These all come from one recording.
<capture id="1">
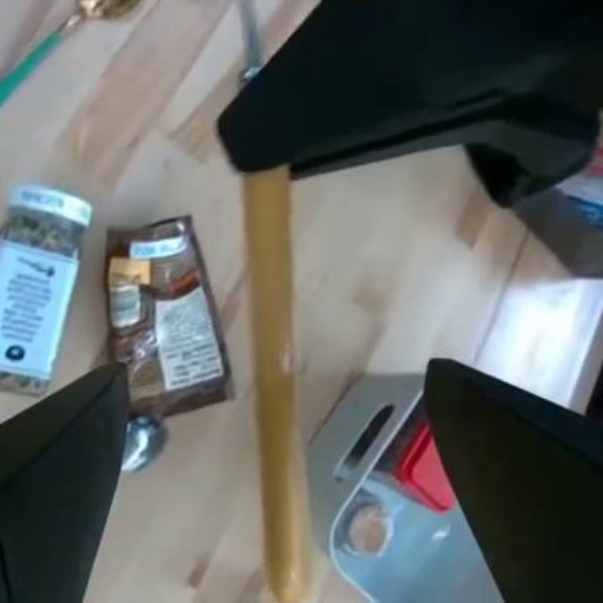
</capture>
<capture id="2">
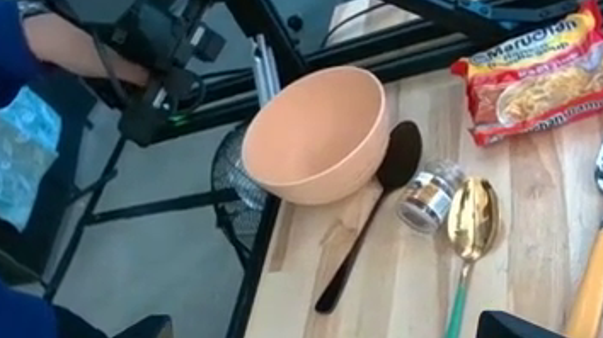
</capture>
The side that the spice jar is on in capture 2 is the right.
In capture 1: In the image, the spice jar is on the left.
